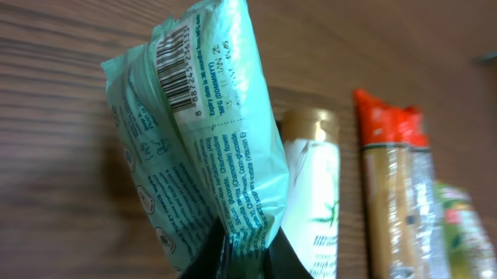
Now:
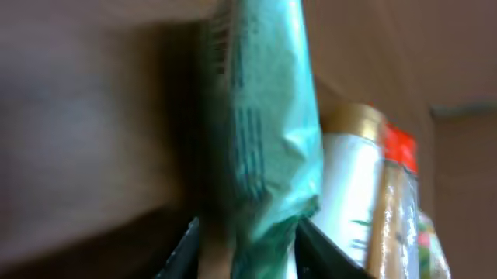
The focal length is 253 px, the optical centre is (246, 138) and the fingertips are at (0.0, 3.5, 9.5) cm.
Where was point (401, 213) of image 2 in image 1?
[409, 194]
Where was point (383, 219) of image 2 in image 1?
[386, 207]
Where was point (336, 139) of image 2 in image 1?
[291, 146]
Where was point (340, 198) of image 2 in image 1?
[296, 203]
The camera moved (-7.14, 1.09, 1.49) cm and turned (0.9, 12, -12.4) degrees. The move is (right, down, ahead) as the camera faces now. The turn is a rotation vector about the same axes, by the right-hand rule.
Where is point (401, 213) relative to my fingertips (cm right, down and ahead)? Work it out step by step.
Same point in image 1: (409, 194)
Lens distortion: small
Corrected for the turn = (409, 194) rotated by (-0.9, -12, 12.4) degrees = (329, 218)
Parallax in x = 329 - 401 = -72 px
Pixels from centre = 329 - 246 = 83 px
Depth = (focal length · move right - pixels from centre · move ahead) / parallax = (253 · (-7.14) - 83 · 1.49) / (-72) = (-1806.42 - 123.67) / (-72) = -1930.09 / (-72) = 26.8 cm
Right of the camera ≈ 16.6 cm
Down from the camera ≈ 8.1 cm
From the fingertips = (right, down, depth) - fingertips = (16.6, 8.1, 26.8) - (0.0, 3.5, 9.5) = (16.6, 4.6, 17.3) cm
Would closing now pinch that exact spot? no
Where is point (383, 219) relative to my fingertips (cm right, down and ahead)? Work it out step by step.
Same point in image 1: (386, 207)
Lens distortion: small
Corrected for the turn = (386, 207) rotated by (-0.9, -12, 12.4) degrees = (308, 227)
Parallax in x = 308 - 383 = -75 px
Pixels from centre = 308 - 246 = 62 px
Depth = (focal length · move right - pixels from centre · move ahead) / parallax = (253 · (-7.14) - 62 · 1.49) / (-75) = (-1806.42 - 92.38) / (-75) = -1898.8 / (-75) = 25.3 cm
Right of the camera ≈ 13.9 cm
Down from the camera ≈ 8.2 cm
From the fingertips = (right, down, depth) - fingertips = (13.9, 8.2, 25.3) - (0.0, 3.5, 9.5) = (13.9, 4.7, 15.8) cm
Would closing now pinch that exact spot? no
